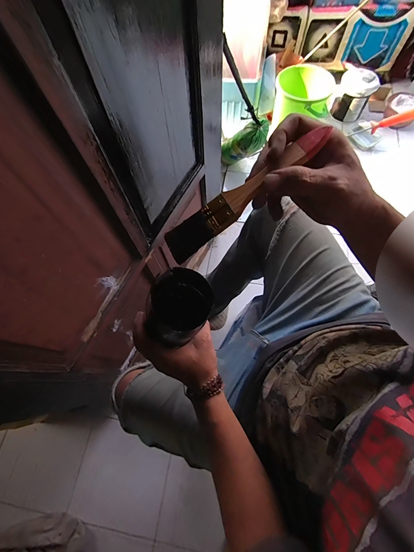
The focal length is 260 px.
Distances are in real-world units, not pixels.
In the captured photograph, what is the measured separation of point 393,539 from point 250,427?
0.226m

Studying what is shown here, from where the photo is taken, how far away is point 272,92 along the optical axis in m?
1.448

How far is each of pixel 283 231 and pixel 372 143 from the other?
124.9cm

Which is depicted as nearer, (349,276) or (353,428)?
(353,428)

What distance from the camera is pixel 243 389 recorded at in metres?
0.408

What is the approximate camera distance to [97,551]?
2.551 feet

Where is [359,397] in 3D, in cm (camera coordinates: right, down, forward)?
(15.4, 12.3, 25.9)

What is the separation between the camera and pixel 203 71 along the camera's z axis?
1.867 feet

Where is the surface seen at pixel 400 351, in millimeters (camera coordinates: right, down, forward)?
(181, 71, 239)

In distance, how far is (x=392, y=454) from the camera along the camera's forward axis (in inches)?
7.60

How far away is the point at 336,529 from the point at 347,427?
0.238 feet

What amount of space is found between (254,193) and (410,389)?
217mm

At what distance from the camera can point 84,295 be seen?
1.496ft

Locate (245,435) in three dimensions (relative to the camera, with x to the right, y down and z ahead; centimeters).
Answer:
(5.3, 22.2, 35.7)

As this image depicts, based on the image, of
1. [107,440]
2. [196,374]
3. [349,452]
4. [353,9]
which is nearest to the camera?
[349,452]

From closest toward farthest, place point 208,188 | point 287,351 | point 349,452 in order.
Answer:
point 349,452, point 287,351, point 208,188

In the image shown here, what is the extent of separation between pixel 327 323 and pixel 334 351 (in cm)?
9.2

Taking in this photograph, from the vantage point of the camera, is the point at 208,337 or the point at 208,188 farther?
the point at 208,188

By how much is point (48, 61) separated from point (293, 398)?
44.6 centimetres

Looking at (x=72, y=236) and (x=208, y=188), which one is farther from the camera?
(x=208, y=188)

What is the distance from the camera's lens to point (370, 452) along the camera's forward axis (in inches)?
8.25

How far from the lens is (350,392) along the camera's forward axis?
10.40 inches

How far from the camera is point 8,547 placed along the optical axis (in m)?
0.749
